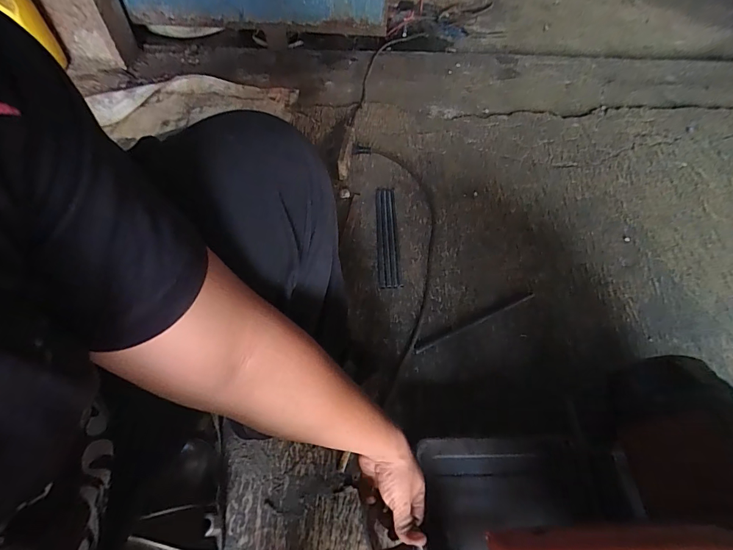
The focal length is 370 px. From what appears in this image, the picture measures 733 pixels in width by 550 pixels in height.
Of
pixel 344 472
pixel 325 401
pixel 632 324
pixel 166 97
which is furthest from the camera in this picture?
pixel 166 97

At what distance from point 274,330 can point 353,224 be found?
590 mm

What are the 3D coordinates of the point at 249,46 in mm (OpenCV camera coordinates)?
(-399, -778, 1273)

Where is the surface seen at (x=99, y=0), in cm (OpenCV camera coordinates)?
(-80.2, -82.4, 112.3)

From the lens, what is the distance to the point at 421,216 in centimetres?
86.7

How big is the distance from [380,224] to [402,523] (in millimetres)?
595

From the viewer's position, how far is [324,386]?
1.087ft

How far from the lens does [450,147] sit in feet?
3.254

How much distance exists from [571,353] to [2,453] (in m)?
0.767

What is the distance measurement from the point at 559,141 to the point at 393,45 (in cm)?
64.4

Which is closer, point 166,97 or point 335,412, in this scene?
point 335,412

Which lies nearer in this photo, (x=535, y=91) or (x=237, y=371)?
(x=237, y=371)

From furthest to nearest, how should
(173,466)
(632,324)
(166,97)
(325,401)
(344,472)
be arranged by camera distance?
1. (166,97)
2. (632,324)
3. (344,472)
4. (173,466)
5. (325,401)

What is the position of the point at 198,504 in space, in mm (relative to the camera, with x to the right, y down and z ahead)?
(-230, 314, 512)

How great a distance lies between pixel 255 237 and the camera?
31.1 cm

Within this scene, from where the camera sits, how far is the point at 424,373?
67.2cm

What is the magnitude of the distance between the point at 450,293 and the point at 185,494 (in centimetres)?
54.8

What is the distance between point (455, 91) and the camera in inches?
46.63

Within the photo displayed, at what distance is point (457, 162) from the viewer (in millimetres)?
957

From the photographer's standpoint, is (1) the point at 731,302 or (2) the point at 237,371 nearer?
(2) the point at 237,371

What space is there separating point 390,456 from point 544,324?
450 mm

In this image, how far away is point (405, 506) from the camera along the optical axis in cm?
42.4

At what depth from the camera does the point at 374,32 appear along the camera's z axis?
3.819ft
